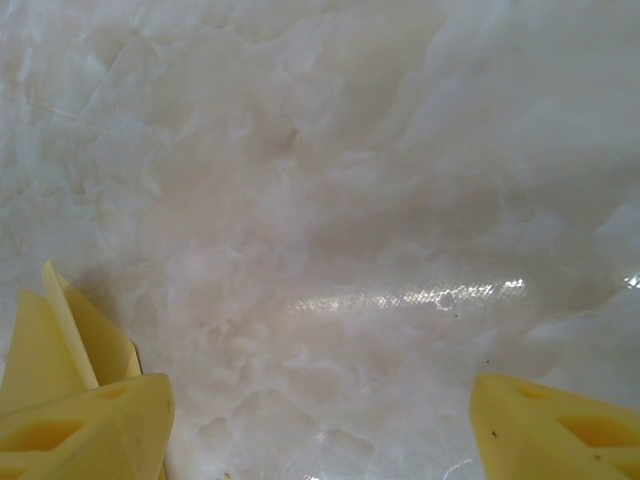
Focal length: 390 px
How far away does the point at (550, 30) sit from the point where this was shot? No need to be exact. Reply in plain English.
Around 118 millimetres.
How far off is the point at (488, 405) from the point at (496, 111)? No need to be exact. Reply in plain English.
89 millimetres or so.
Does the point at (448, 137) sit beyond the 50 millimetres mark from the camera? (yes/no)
yes
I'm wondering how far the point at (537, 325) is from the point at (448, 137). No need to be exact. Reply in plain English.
Best guess: 66 millimetres.
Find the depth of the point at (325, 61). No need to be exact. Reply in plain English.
Looks like 156 millimetres.
